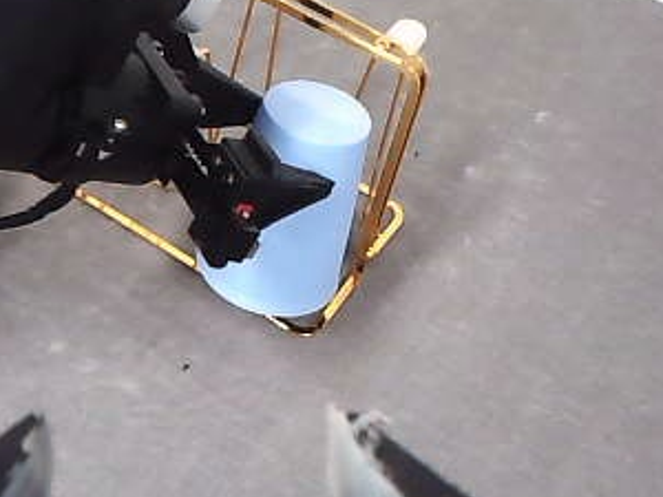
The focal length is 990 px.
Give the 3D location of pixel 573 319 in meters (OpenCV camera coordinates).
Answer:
(0.146, 0.043, 0.632)

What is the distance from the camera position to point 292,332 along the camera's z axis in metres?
0.587

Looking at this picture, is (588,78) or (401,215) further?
(588,78)

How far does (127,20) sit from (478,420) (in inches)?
12.88

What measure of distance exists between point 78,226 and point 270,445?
0.183 metres

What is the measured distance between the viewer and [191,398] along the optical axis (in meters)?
0.546

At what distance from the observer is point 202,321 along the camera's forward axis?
1.898 feet

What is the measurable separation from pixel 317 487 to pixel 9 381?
176mm

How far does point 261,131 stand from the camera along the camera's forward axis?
1.555ft

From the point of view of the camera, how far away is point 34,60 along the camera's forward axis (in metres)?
0.341

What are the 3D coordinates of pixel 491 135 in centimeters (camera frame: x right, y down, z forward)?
(11.1, -7.9, 71.8)

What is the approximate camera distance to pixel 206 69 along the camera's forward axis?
0.429 metres

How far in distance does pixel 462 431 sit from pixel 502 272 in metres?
0.120

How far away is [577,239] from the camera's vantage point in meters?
0.673

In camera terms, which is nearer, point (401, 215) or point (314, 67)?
point (401, 215)

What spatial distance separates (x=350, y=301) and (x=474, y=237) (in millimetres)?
102

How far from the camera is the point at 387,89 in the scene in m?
0.725

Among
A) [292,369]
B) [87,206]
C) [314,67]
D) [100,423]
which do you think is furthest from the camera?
[314,67]

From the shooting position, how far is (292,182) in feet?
1.490

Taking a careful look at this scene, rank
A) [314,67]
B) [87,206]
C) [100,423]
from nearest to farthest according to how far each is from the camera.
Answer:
[100,423], [87,206], [314,67]

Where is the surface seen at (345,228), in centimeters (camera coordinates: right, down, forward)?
(0.7, -1.0, 52.0)

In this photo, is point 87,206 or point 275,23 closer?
point 87,206

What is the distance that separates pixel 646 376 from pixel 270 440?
23.1cm
